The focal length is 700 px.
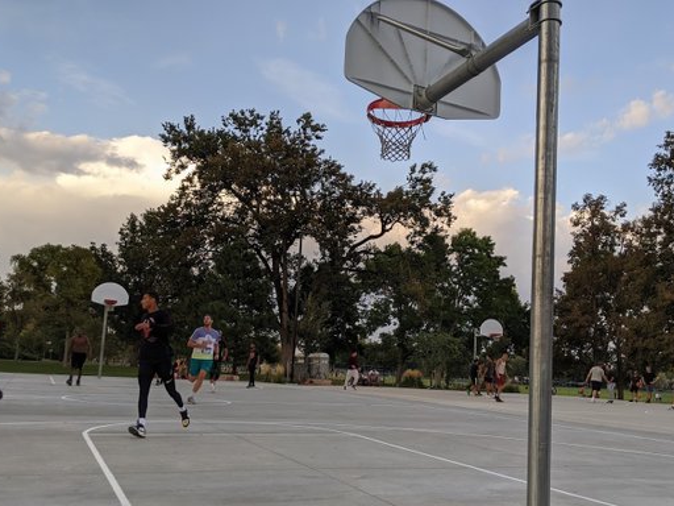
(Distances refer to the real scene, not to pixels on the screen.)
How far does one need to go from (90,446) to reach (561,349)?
52.0m

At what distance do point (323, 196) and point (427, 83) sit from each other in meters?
35.7

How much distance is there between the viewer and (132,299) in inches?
2552

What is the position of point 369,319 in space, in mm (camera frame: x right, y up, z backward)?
(2931, -6047, -63799)

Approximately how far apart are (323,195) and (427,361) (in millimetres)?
12481

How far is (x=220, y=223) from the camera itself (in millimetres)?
41961

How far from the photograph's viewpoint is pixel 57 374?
32.2 meters

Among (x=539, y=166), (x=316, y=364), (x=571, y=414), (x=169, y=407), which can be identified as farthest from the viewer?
(x=316, y=364)

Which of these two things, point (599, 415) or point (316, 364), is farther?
point (316, 364)

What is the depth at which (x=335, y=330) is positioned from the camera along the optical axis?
57.7 metres

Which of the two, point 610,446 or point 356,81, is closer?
point 356,81

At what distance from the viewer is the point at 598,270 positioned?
5267cm

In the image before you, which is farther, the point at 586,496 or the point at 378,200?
the point at 378,200

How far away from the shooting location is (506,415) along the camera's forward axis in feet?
59.8

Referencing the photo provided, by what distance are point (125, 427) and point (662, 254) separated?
43381 mm

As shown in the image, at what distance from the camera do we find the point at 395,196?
41677mm

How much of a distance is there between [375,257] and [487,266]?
90.9 ft

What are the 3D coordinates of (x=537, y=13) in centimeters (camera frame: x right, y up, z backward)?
(125, 149, -437)

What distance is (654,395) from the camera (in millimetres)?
49221

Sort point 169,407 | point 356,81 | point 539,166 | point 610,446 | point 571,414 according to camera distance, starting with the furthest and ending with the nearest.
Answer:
point 571,414, point 169,407, point 610,446, point 356,81, point 539,166

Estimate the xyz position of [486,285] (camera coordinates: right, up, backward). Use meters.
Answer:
(15.09, -3.26, -70.90)

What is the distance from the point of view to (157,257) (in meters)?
43.3

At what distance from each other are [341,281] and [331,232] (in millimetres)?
4447
